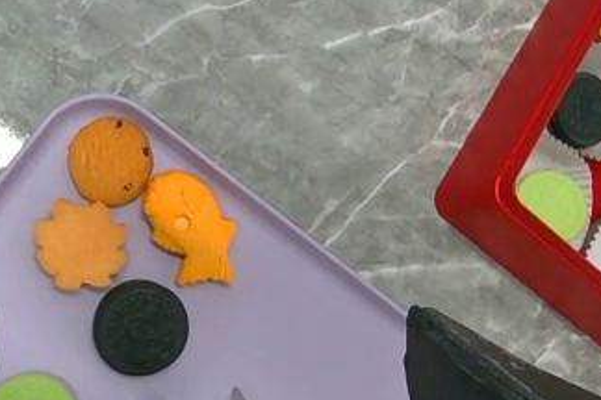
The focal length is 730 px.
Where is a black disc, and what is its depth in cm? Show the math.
Location: (140, 325)
Edges: (93, 327), (188, 327)
Span in pixels = 188 - 93 = 95 px
Physical span ≈ 4.5 cm
Distance from the camera = focal length * physical span / span in pixels = 730 * 4.5 / 95 = 34.6 cm
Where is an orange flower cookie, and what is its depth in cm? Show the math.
Location: (82, 241)
Edges: (38, 245), (123, 245)
Span in pixels = 123 - 38 = 85 px
Physical span ≈ 3.9 cm
Distance from the camera = focal length * physical span / span in pixels = 730 * 3.9 / 85 = 33.5 cm
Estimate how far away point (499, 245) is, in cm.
39.9
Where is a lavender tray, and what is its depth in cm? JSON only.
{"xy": [299, 334], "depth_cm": 38.1}
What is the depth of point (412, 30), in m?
0.416
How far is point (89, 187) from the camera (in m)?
0.346
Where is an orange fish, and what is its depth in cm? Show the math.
Location: (184, 217)
Edges: (191, 176), (191, 282)
Span in pixels = 282 - 176 = 106 px
Physical span ≈ 5.2 cm
Distance from the camera = focal length * physical span / span in pixels = 730 * 5.2 / 106 = 35.8 cm
